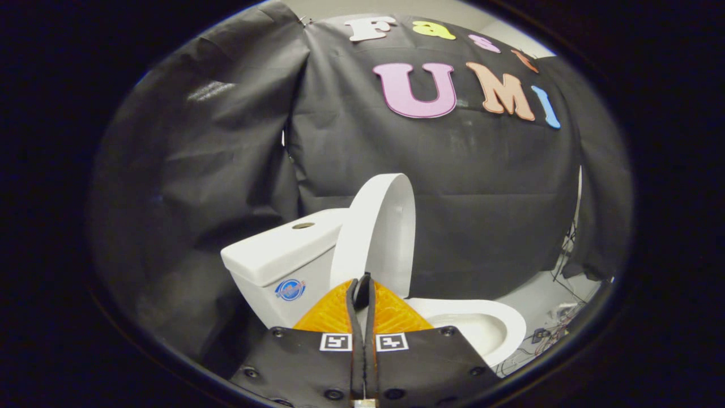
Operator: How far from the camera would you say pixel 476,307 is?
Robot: 37.4 centimeters
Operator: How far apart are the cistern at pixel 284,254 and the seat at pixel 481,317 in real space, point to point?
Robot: 51.4 centimeters
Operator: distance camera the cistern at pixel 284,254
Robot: 22.0 centimeters
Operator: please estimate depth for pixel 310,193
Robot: 63.3 centimeters
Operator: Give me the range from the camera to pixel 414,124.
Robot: 56.3 centimeters
